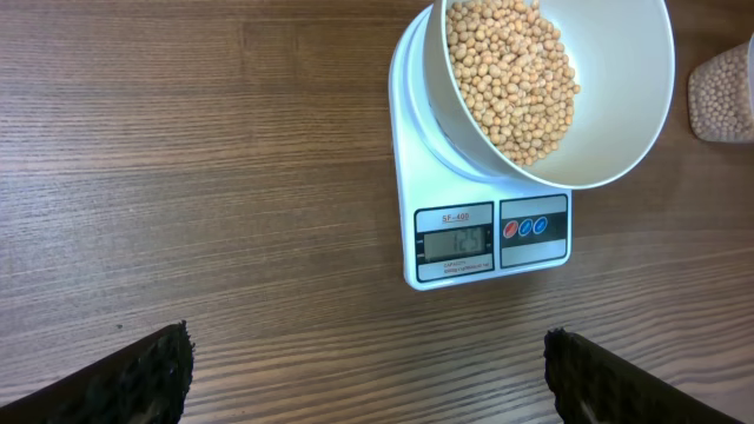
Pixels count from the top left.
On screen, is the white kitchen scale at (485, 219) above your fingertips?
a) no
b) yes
b
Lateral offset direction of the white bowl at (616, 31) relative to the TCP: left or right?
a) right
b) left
a
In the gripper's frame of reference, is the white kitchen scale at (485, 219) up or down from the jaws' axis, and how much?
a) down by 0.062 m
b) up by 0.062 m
a
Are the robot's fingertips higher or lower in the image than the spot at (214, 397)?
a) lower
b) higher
b
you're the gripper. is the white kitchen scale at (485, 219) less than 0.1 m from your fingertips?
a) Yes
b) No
b
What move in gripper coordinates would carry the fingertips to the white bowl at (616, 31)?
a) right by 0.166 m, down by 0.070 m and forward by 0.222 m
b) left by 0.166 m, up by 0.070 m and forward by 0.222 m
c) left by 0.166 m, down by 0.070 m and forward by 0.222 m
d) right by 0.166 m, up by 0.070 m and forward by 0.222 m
d
